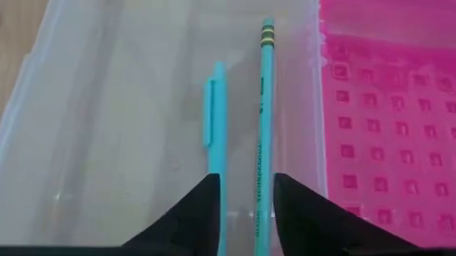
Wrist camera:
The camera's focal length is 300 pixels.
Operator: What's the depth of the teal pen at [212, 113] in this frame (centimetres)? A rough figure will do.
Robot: 16
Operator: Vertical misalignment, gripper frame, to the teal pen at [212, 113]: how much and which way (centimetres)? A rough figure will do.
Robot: up by 1
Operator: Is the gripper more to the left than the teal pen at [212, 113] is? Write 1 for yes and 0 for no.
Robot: 0
